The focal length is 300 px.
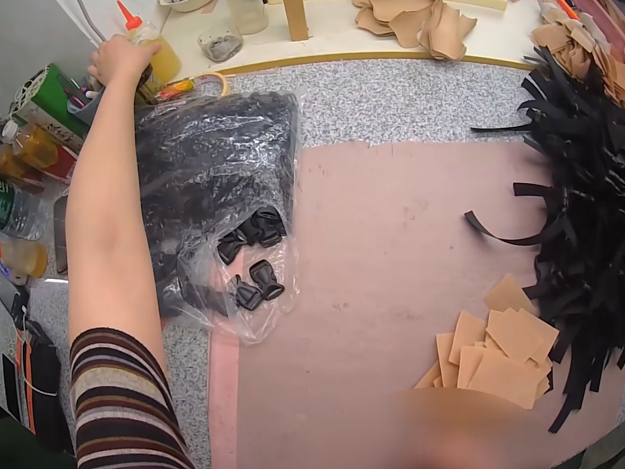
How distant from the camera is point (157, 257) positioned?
1.094ft

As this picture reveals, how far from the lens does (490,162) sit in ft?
1.202

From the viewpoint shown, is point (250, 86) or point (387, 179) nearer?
point (387, 179)

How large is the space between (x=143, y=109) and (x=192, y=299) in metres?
0.286

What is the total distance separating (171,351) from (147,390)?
0.203m

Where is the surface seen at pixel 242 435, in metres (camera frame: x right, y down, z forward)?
(-0.082, 0.253, 0.305)

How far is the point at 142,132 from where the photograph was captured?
35.7 cm

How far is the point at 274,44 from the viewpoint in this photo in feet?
1.427

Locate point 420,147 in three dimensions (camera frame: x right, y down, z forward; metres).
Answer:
(0.151, -0.117, 0.380)

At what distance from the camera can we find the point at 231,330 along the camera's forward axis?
0.315 meters

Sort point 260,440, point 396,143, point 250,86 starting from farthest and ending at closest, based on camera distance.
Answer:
point 250,86, point 396,143, point 260,440

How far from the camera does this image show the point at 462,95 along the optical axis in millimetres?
398

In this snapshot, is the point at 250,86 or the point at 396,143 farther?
the point at 250,86

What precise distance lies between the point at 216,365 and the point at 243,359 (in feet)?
0.119

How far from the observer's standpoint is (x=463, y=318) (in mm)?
316

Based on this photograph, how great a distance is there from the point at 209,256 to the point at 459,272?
1.020 feet

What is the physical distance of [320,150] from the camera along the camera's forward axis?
38.7 centimetres

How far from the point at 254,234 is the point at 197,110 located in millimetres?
186

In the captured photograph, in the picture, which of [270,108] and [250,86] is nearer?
[270,108]

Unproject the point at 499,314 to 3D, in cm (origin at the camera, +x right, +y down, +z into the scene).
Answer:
(23.3, 9.9, 30.8)

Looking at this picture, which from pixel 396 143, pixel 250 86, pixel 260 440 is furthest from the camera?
pixel 250 86

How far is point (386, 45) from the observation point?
1.353 feet

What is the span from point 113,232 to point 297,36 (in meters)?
0.412
